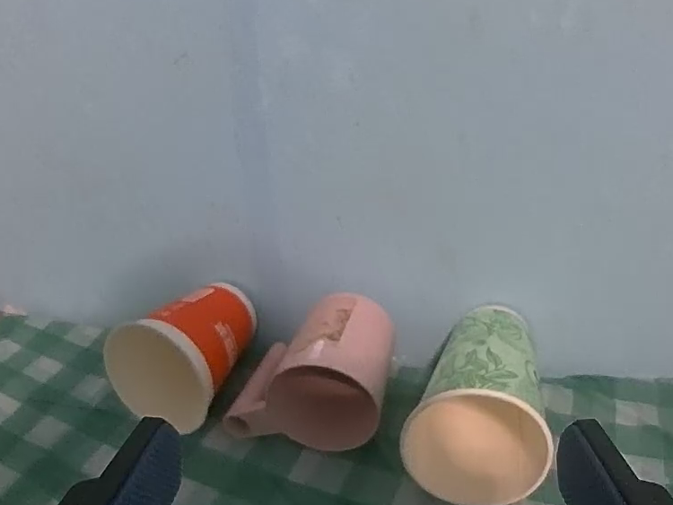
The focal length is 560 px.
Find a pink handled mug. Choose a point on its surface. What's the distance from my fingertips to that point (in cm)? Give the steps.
Where the fingertips would meet: pixel (377, 437), depth ≈ 12.9 cm
Pink handled mug: pixel (329, 387), depth ≈ 38.0 cm
Forward = object depth − fingertip depth = 38.0 − 12.9 = 25.1 cm
Right of the fingertips ≈ -3.1 cm
Down from the fingertips ≈ 3.5 cm
Distance = √(forward² + right² + down²) = √(25.1² + (-3.1)² + 3.5²) = 25.5 cm
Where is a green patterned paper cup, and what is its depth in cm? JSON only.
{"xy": [483, 413], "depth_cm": 36.8}
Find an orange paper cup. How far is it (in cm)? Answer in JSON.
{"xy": [179, 360], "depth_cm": 34.5}
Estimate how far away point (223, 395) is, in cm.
40.7
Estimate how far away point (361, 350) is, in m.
0.35
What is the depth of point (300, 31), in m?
0.33
